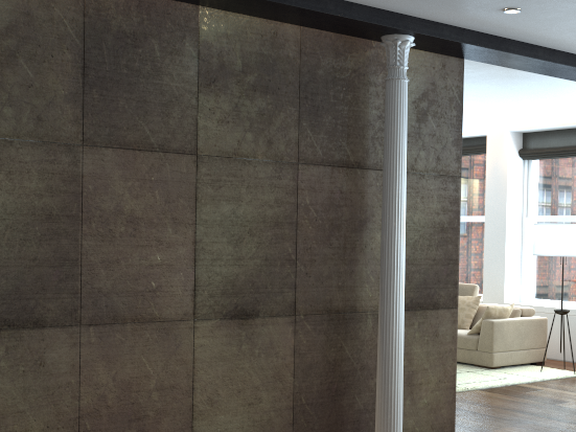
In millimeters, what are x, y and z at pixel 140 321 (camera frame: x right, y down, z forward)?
(-857, 620, 5493)

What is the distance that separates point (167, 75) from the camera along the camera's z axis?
5607 mm

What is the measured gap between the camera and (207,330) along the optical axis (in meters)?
5.75

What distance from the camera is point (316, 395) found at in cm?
623

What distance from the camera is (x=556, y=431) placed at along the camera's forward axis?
7220mm

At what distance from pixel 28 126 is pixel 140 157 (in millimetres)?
660

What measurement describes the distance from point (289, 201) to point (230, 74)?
0.89 metres

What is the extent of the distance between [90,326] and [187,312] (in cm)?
62

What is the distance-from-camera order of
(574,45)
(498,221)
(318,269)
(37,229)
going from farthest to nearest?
(498,221) → (574,45) → (318,269) → (37,229)

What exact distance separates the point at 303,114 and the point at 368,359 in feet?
5.81

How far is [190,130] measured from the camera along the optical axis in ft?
18.7

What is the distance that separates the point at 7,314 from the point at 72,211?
2.15ft

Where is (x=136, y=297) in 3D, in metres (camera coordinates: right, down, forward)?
(-0.88, 0.48, 5.48)

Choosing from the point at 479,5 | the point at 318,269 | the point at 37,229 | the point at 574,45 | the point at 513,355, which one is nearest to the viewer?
the point at 37,229

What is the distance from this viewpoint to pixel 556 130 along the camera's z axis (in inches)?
474

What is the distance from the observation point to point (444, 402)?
6.93m

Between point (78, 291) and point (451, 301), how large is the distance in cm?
294

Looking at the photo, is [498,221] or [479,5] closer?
[479,5]

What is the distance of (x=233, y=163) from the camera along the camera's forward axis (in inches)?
231

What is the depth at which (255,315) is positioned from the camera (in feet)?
19.5

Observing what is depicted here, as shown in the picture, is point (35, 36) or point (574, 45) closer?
point (35, 36)

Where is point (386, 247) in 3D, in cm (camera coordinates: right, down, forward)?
(67, 21, 627)

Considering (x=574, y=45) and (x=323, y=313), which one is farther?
(x=574, y=45)
